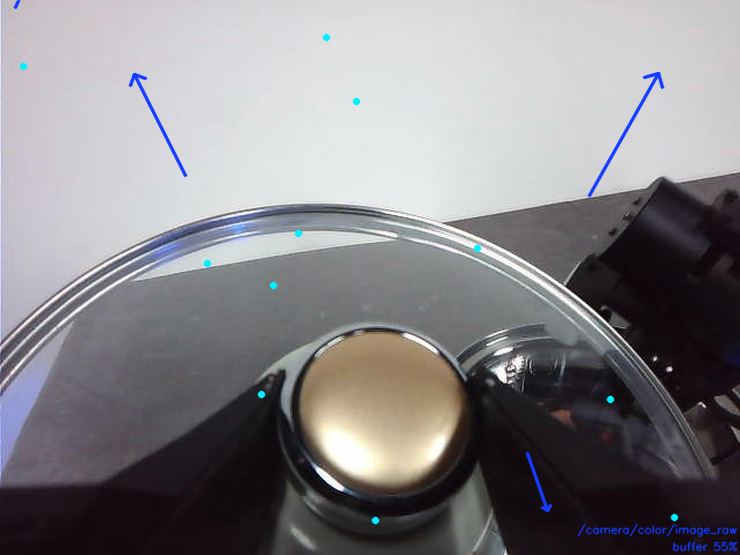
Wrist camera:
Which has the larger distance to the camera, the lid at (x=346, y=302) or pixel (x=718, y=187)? pixel (x=718, y=187)
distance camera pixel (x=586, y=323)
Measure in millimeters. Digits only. 229
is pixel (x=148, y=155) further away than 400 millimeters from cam yes
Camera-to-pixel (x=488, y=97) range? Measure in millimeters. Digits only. 817
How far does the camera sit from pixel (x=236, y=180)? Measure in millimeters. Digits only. 814
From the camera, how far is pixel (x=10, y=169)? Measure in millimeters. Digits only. 739
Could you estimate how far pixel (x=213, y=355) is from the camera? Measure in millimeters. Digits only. 698
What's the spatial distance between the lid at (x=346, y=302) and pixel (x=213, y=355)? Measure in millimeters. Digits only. 199
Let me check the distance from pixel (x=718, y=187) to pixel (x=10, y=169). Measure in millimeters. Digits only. 1154
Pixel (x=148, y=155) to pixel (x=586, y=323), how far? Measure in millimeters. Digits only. 713
